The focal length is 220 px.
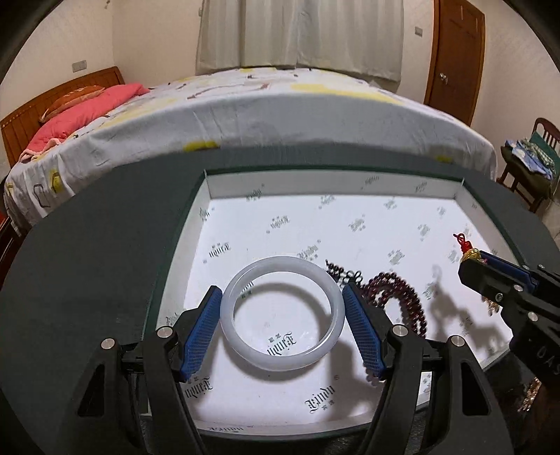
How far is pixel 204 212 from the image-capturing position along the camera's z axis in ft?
0.660

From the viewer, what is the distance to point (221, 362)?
0.111 m

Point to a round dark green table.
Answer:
(88, 266)

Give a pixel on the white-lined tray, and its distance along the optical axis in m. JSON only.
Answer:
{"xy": [349, 182], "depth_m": 0.217}

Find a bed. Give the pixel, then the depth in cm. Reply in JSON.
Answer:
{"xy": [244, 116], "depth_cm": 36.6}

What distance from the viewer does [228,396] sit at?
0.312ft

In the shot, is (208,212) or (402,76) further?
(402,76)

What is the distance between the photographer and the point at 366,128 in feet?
1.228

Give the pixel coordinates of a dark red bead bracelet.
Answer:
(395, 290)

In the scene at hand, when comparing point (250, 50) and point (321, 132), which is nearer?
point (321, 132)

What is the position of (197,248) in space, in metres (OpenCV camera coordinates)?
(-0.073, 0.012, 0.173)

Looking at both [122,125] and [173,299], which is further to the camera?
[122,125]

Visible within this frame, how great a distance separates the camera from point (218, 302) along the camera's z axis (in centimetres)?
11.0

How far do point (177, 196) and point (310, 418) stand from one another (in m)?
0.268

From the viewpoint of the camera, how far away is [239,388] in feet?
0.327

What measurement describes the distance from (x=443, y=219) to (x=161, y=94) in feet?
3.500

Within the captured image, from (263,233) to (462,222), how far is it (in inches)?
9.58

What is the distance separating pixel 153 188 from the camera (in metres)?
0.267

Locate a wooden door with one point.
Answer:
(454, 52)

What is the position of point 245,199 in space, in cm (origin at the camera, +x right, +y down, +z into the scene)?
(-3.8, -3.6, 21.9)

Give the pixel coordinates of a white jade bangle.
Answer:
(244, 346)

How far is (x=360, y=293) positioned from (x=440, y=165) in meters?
0.437

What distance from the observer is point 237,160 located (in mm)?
328
